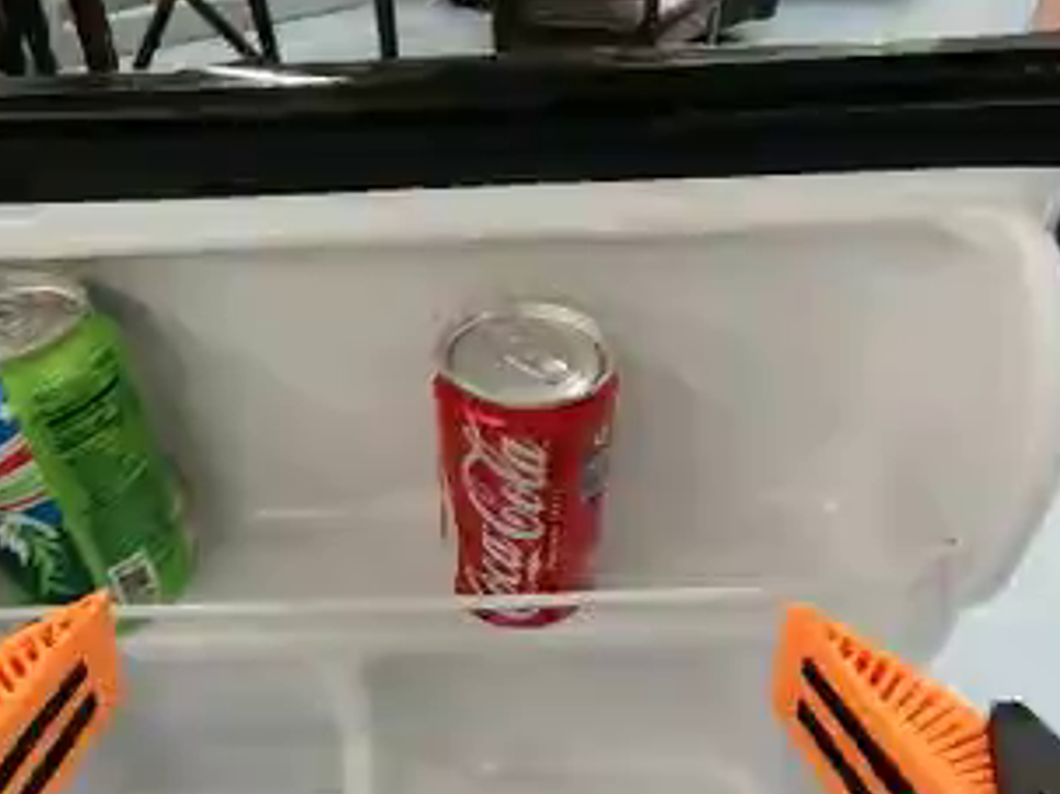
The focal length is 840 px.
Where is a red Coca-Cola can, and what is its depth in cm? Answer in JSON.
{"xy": [526, 456], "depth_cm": 24.4}
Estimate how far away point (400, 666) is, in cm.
33.3
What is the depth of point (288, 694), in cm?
32.8
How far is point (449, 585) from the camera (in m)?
0.311
